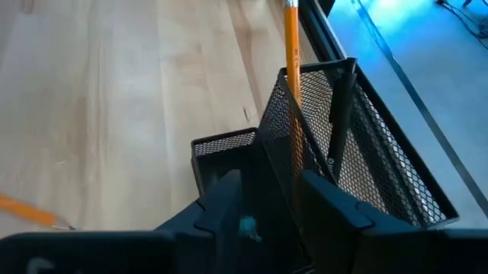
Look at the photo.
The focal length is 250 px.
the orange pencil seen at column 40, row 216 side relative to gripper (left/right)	Left
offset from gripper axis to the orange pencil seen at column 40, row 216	0.15 meters to the left, 0.05 meters down
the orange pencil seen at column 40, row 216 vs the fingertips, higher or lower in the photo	Lower
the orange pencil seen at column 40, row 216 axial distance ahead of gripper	0.04 meters
